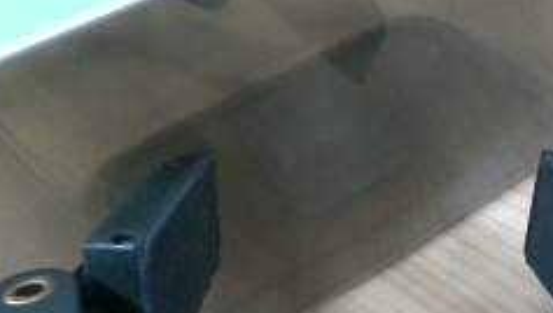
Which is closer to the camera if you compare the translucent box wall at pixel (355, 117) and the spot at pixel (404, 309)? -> The translucent box wall at pixel (355, 117).
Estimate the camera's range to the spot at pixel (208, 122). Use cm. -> 8.7 cm.
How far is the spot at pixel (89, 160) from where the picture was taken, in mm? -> 82 mm.
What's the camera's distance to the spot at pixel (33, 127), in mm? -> 74 mm.
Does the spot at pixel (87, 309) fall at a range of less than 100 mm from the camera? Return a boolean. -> True
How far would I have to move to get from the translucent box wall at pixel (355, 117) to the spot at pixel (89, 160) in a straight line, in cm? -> 4.9 cm.
